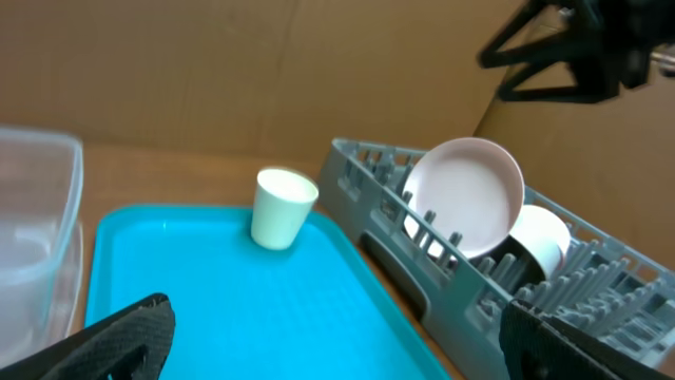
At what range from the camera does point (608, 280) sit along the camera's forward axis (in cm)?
59.6

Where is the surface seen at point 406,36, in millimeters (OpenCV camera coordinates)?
(141, -321, 710)

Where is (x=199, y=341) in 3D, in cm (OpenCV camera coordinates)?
(-12.3, 13.3, 30.1)

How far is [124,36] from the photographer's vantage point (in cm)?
47.7

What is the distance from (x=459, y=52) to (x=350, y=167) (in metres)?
0.459

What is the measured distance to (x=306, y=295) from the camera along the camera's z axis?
397 millimetres

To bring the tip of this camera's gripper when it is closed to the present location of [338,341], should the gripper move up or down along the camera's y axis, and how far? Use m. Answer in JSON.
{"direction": "down", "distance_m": 0.122}

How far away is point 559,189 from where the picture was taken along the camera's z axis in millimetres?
892

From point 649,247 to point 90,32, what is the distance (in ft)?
3.642

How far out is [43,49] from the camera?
1.453 ft

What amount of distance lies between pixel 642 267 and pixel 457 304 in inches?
19.23

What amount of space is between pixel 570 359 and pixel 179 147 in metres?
0.634

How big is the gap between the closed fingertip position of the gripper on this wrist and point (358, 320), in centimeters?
31.7

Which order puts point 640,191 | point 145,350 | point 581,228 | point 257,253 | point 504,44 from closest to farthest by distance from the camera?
point 145,350, point 504,44, point 257,253, point 581,228, point 640,191

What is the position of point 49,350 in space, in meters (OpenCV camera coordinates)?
(-0.053, 0.029, 0.061)

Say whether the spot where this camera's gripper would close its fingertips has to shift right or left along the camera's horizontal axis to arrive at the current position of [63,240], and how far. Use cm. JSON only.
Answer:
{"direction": "left", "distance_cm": 17.6}

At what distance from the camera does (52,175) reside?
321mm

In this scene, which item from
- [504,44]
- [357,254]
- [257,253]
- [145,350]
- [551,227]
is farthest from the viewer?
[551,227]

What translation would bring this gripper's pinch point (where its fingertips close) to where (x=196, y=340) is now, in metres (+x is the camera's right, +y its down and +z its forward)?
(-0.125, 0.098, 0.205)

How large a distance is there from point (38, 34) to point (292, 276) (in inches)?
17.55

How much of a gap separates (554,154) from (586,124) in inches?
4.01

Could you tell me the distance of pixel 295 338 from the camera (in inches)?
13.36

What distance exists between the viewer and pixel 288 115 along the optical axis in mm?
674

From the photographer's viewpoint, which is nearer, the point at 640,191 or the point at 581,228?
the point at 581,228

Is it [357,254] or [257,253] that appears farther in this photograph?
[357,254]

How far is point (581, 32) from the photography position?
0.222 meters

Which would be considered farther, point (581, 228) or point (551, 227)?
point (581, 228)
